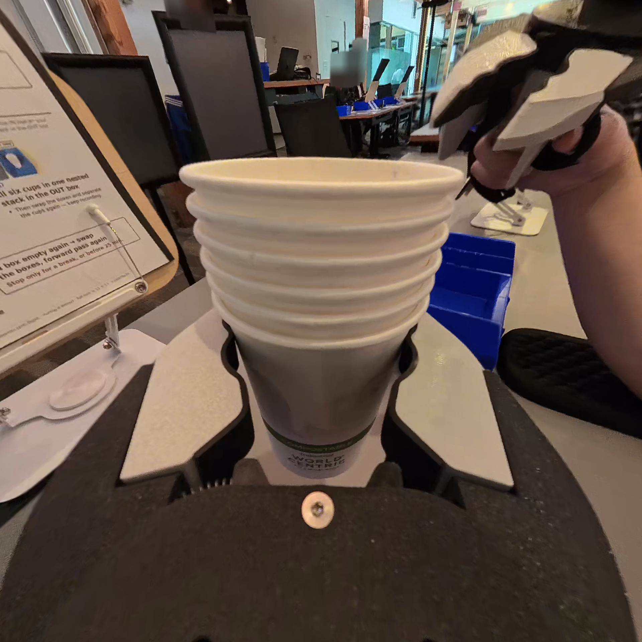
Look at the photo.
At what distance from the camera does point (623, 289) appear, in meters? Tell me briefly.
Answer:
0.257 metres from the camera.
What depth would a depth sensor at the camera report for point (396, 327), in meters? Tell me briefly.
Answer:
About 0.086 metres.
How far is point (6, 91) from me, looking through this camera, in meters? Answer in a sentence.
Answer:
That's 0.236 metres.
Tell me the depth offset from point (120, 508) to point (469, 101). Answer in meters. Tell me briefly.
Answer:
Estimated 0.101 metres.
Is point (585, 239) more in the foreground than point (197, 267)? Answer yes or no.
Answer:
yes
